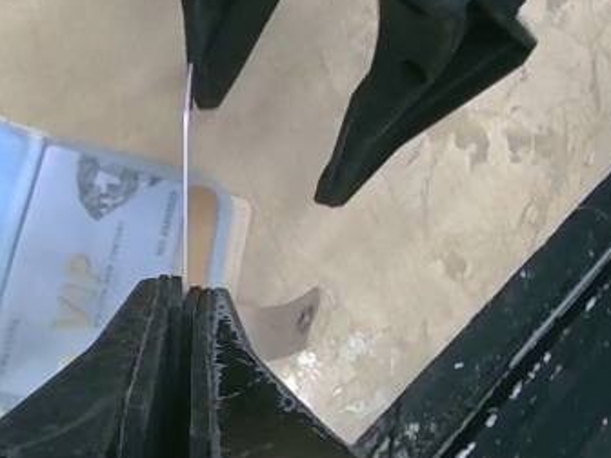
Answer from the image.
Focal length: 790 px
Can you estimate how far pixel (124, 397) is from pixel (488, 49)? Answer in cm. Just the number. 16.9
what depth is pixel (4, 282) at
Answer in cm. Just the number. 25.6
Need depth of pixel (124, 397) from the camera. Answer in cm. Just the number. 8.8
